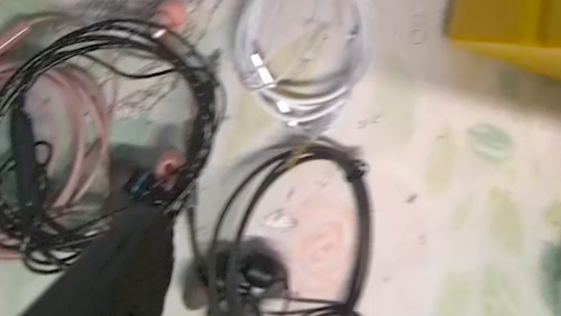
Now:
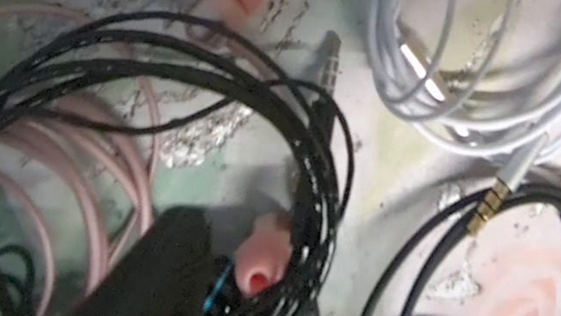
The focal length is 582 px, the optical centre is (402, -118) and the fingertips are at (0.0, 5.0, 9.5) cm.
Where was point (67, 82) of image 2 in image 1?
[84, 47]
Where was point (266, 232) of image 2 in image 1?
[171, 154]
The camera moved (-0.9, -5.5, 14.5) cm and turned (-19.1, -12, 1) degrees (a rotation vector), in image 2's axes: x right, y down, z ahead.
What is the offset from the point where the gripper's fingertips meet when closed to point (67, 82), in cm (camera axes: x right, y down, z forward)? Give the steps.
Same point in image 1: (84, 47)
Lens distortion: small
Without the rotation = (84, 47) rotated by (19.1, 12, -1) degrees = (238, -153)
Shift in y = -153 - 82 = -235 px
Pixels from centre = -153 - (-118) = -35 px
Depth = (focal length * move down - pixels from centre * move ahead) / shift = (582 * (-5.5) - (-35) * 14.5) / (-235) = (-3201 - (-507.5)) / (-235) = -2693.5 / (-235) = 11.5 cm
Right of the camera: about -6.6 cm
Down from the camera: about 3.6 cm
Offset = (right, down, depth) - fingertips = (-6.6, 3.6, 11.5) - (0.0, 5.0, 9.5) = (-6.6, -1.4, 2.0) cm
Between the fingers? no
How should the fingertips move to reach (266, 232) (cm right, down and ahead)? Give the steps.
Same point in image 1: (171, 154)
Lens distortion: small
Without the rotation = (171, 154) rotated by (19.1, 12, -1) degrees = (320, -64)
Shift in y = -64 - 232 = -296 px
Pixels from centre = -64 - (-118) = 54 px
Depth = (focal length * move down - pixels from centre * move ahead) / shift = (582 * (-5.5) - 54 * 14.5) / (-296) = (-3201 - 783) / (-296) = -3984 / (-296) = 13.5 cm
Right of the camera: about -3.1 cm
Down from the camera: about 7.6 cm
Offset = (right, down, depth) - fingertips = (-3.1, 7.6, 13.5) - (0.0, 5.0, 9.5) = (-3.1, 2.6, 4.0) cm
Between the fingers? no
